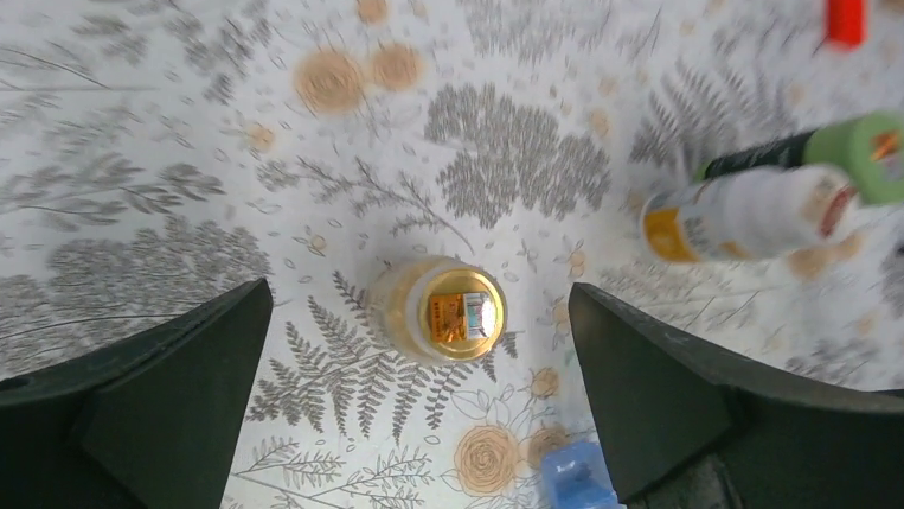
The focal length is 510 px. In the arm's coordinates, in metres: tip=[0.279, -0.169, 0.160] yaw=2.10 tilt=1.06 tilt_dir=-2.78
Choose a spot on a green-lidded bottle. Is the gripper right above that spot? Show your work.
Green-lidded bottle: at (867, 144)
Where the gripper would land: (347, 301)
Gap right in the image ≈ 0.249 m
Gap up in the image ≈ 0.080 m
Image right, in the arm's axes = (cos(yaw), sin(yaw)) = (cos(2.10), sin(2.10)) = (-0.505, 0.863)
Image up, in the arm's axes = (-sin(yaw), cos(yaw)) = (-0.863, -0.505)
Move = gap right × image right + gap up × image up = 0.249 × (-0.505, 0.863) + 0.080 × (-0.863, -0.505) = (-0.195, 0.174) m
Goal = tip + move = (0.279, -0.169) + (-0.195, 0.174) = (0.084, 0.005) m
Distance to move = √((-0.195)² + 0.174²) = 0.261 m
Lined up (within 0.02 m)? 0.261 ≥ 0.02, so no
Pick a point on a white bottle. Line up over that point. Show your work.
White bottle: at (767, 211)
Where the gripper would land: (347, 301)
Gap right in the image ≈ 0.193 m
Gap up in the image ≈ 0.045 m
Image right, in the arm's axes = (cos(yaw), sin(yaw)) = (cos(2.10), sin(2.10)) = (-0.505, 0.863)
Image up, in the arm's axes = (-sin(yaw), cos(yaw)) = (-0.863, -0.505)
Move = gap right × image right + gap up × image up = 0.193 × (-0.505, 0.863) + 0.045 × (-0.863, -0.505) = (-0.136, 0.144) m
Goal = tip + move = (0.279, -0.169) + (-0.136, 0.144) = (0.143, -0.025) m
Distance to move = √((-0.136)² + 0.144²) = 0.198 m
Already lined up (within 0.02 m)? 0.198 ≥ 0.02, so no
